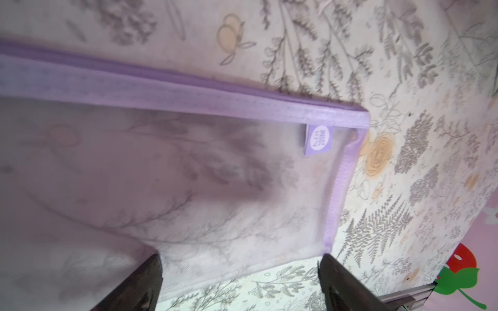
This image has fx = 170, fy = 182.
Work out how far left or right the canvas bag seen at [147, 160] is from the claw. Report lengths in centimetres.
4.1 centimetres to the left

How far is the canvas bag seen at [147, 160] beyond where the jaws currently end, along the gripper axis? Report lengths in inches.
0.2 inches

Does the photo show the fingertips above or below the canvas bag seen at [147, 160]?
below

